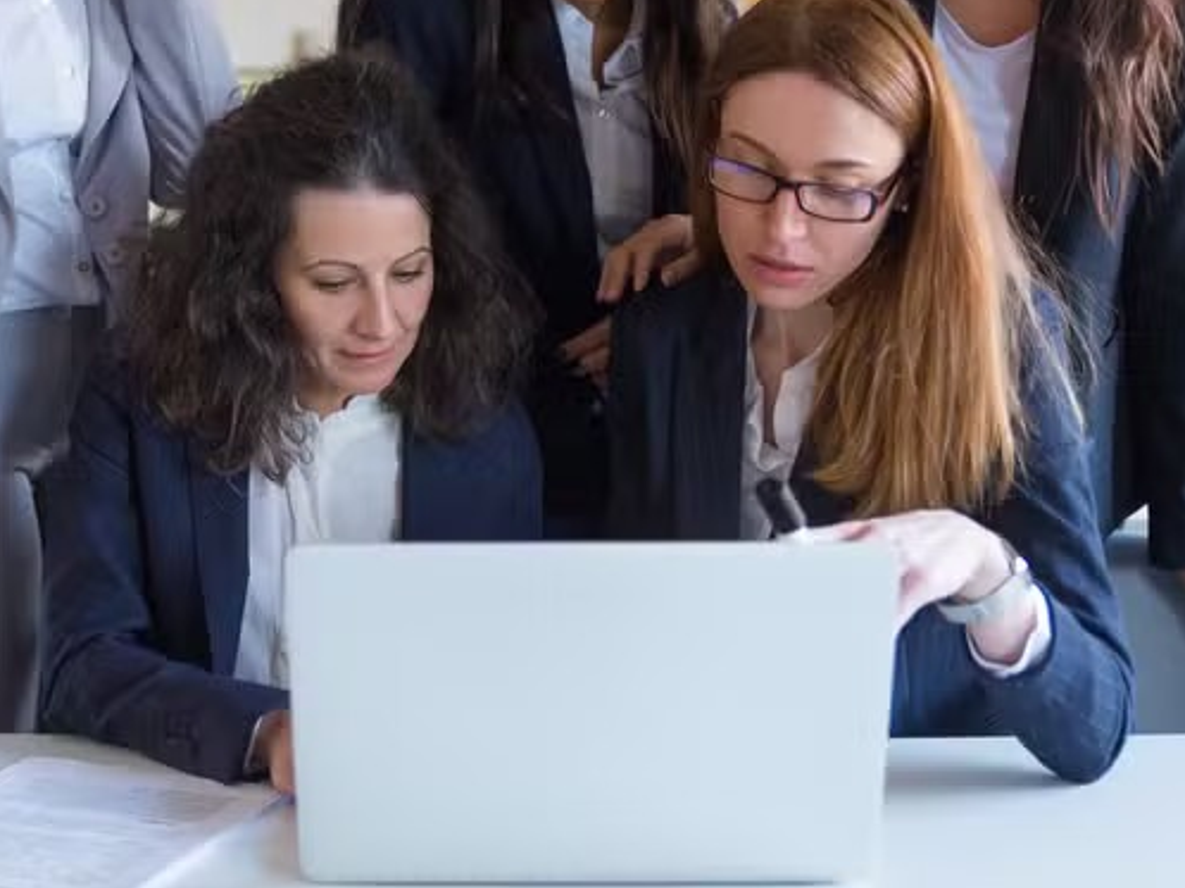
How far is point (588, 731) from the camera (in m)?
1.089
